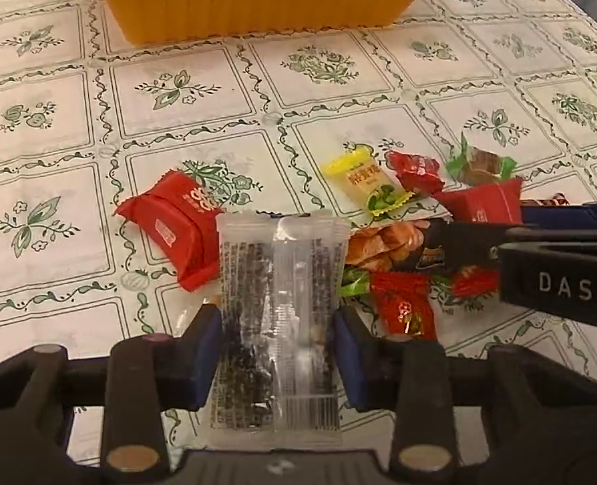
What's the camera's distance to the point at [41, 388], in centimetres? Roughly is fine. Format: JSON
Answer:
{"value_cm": 8}
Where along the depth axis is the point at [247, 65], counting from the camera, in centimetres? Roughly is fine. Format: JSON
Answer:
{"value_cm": 32}
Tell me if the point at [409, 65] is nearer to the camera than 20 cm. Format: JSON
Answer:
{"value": false}
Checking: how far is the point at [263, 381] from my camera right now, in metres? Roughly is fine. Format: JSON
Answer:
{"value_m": 0.15}
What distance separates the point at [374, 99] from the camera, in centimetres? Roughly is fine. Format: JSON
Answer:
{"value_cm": 32}
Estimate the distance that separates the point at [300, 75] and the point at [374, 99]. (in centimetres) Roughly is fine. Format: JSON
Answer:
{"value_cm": 5}
